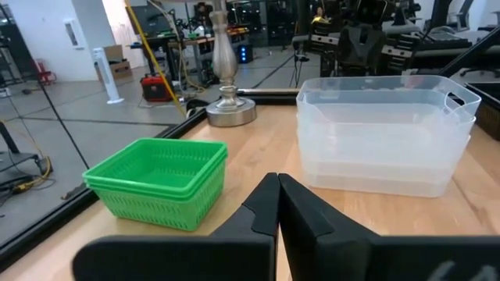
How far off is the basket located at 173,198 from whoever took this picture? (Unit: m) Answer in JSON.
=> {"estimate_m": 0.276}
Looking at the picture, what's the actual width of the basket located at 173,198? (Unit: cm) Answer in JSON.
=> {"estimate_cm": 17.2}
